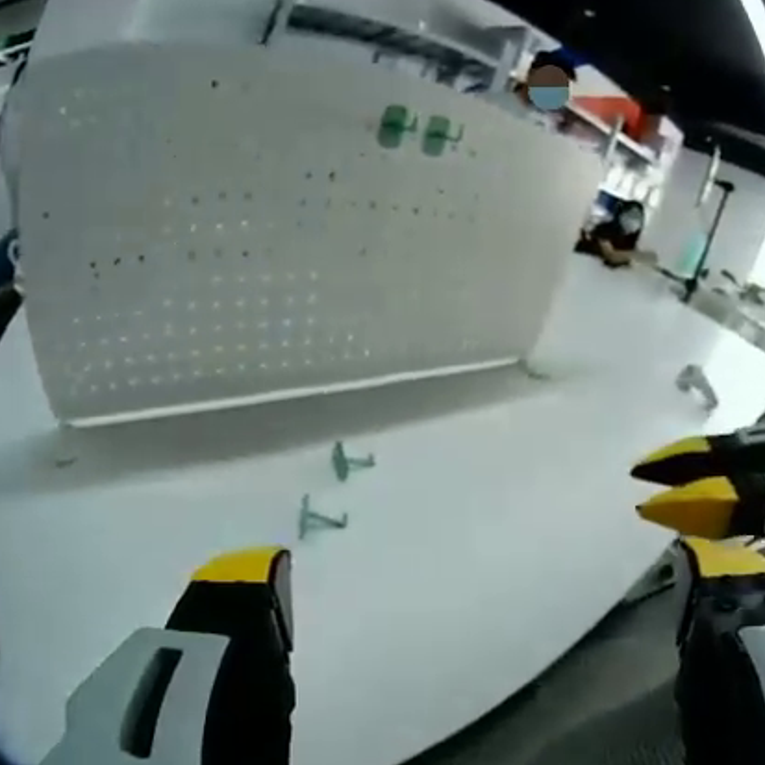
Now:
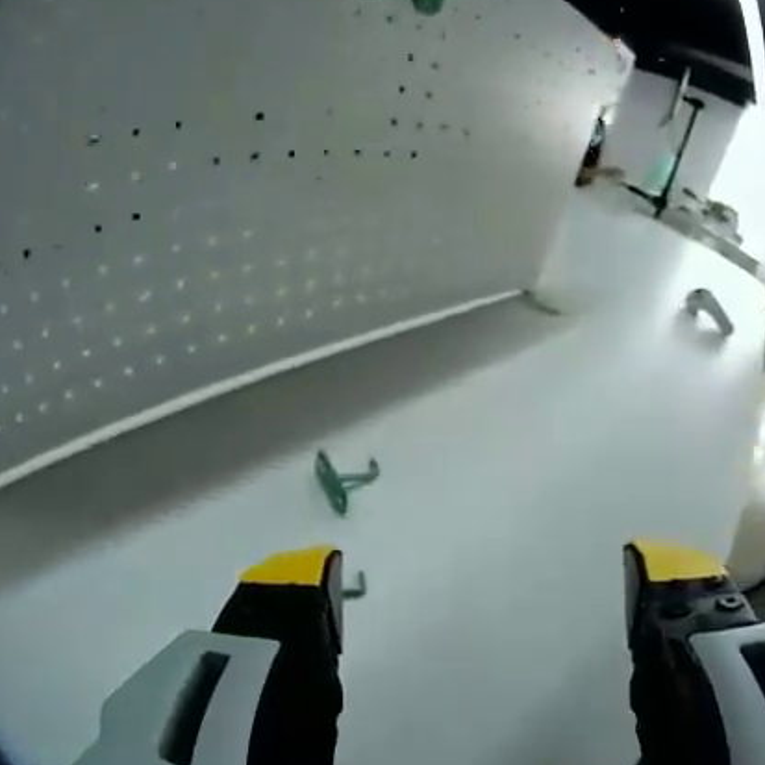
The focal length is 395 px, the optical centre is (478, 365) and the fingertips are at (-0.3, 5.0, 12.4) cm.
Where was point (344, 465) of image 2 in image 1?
[349, 455]
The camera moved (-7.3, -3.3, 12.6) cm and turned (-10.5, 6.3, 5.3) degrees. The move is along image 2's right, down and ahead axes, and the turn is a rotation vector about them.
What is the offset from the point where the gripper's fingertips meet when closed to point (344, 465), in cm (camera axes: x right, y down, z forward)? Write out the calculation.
Same point in image 1: (349, 455)
Lens distortion: small
Corrected for the turn = (349, 455) rotated by (10.5, -6.3, -5.3) degrees = (309, 397)
Shift in y = 397 - 465 = -68 px
Pixels from centre = 397 - 365 = 32 px
Depth = (focal length × move down - pixels from centre × move ahead) / shift = (395 × (-3.3) - 32 × 12.6) / (-68) = (-1303.5 - 403.2) / (-68) = -1706.7 / (-68) = 25.1 cm
Right of the camera ≈ -9.0 cm
Down from the camera ≈ 6.7 cm
From the fingertips = (right, down, depth) - fingertips = (-9.0, 6.7, 25.1) - (-0.3, 5.0, 12.4) = (-8.7, 1.7, 12.7) cm
Would closing now pinch that exact spot? no
